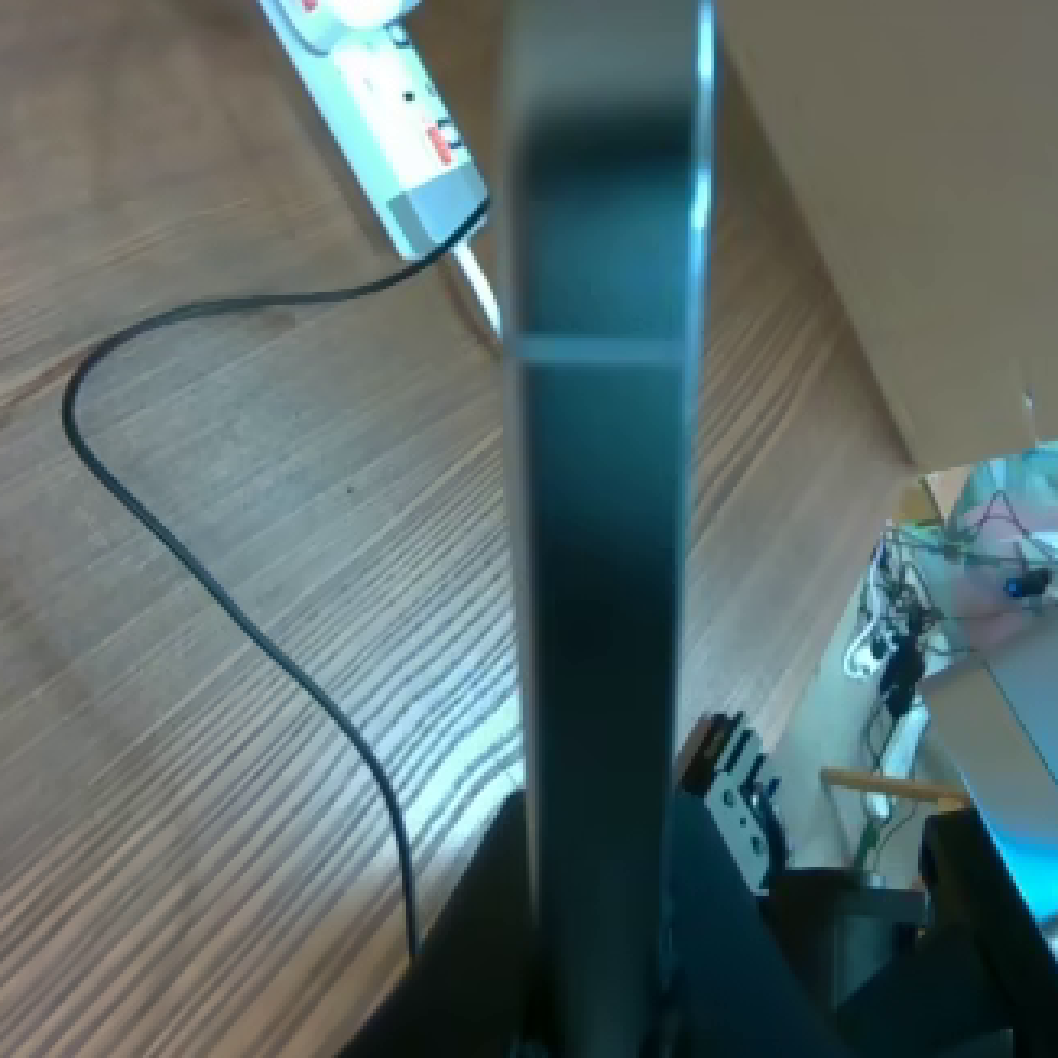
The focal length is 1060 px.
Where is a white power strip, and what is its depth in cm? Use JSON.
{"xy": [371, 86], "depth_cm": 49.1}
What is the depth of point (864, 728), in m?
2.408
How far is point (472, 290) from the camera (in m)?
0.549
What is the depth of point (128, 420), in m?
0.395
